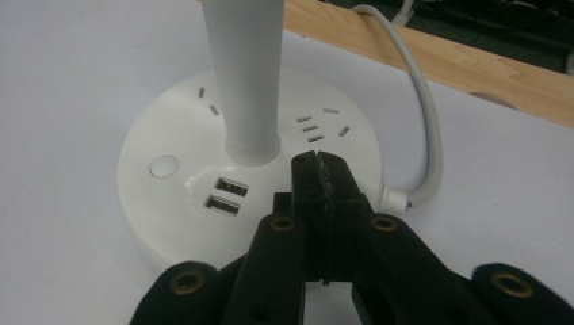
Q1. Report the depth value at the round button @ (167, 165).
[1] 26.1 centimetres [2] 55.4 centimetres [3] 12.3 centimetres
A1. 3

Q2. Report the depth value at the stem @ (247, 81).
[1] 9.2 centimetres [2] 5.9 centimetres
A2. 1

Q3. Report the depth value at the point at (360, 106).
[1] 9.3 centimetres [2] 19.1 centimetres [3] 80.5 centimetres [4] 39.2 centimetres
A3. 2

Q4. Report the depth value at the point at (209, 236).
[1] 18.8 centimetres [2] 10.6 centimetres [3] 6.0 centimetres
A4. 2

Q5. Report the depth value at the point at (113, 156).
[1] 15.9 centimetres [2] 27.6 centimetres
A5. 1

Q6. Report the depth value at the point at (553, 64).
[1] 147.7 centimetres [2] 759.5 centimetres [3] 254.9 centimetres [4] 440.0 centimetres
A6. 1

